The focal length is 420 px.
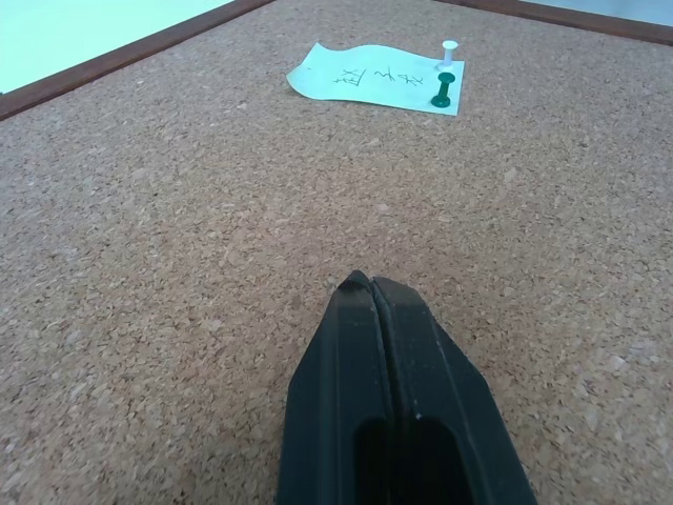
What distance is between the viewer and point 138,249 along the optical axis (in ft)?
0.399

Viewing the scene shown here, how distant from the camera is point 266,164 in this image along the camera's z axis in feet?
0.481

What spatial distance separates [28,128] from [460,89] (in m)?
0.182

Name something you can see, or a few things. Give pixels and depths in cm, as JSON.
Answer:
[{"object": "white pushpin", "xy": [450, 47], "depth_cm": 19.2}, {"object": "green pushpin", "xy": [442, 102], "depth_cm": 17.1}]

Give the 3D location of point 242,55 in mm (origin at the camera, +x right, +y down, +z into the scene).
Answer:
(-48, -102, 208)

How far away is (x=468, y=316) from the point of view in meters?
0.104

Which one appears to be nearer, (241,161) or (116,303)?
(116,303)

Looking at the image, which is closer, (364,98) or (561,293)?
(561,293)

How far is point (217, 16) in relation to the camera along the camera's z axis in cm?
24.1

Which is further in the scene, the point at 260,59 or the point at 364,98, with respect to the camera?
the point at 260,59

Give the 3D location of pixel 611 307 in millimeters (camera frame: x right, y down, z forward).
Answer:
(70, 13, 104)

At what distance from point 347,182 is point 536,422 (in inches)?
3.48

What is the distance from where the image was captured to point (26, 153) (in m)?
0.157

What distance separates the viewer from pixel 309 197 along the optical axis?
0.135 metres

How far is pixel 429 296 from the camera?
0.355ft

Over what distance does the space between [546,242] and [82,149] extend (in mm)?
166

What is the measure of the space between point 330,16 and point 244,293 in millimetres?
201

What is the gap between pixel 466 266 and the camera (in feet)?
0.375
